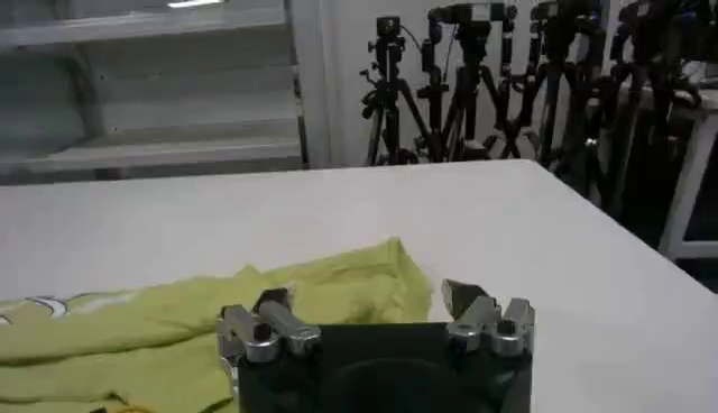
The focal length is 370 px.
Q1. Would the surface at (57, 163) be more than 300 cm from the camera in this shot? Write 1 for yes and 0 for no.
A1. 0

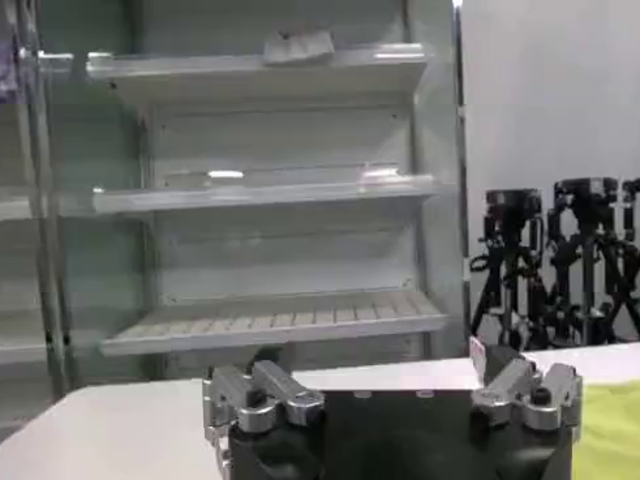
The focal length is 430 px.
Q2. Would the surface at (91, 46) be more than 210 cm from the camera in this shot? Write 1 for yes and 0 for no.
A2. 0

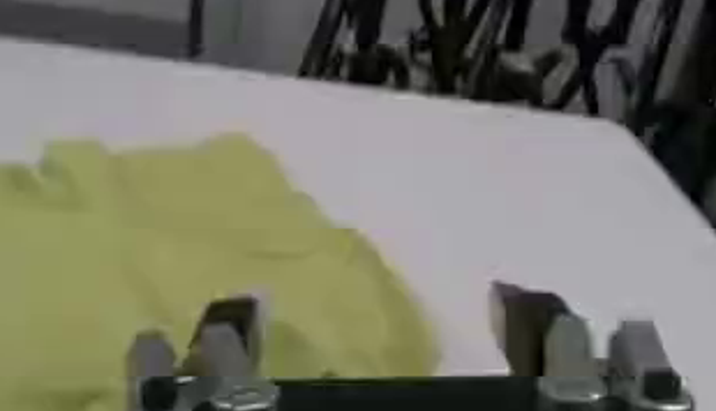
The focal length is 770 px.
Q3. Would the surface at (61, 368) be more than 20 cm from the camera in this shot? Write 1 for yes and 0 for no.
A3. 1

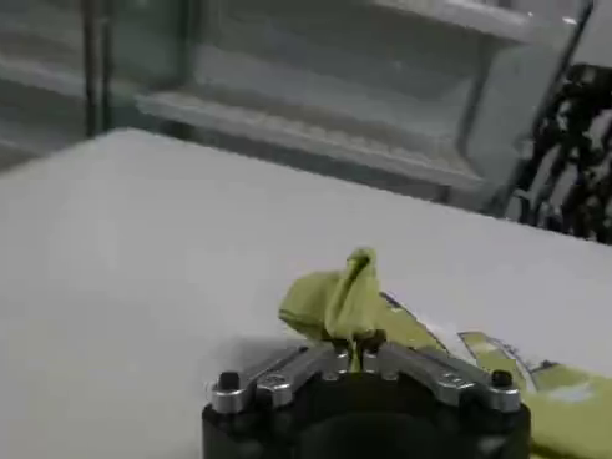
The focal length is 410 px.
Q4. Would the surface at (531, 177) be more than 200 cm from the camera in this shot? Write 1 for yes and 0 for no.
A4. 0

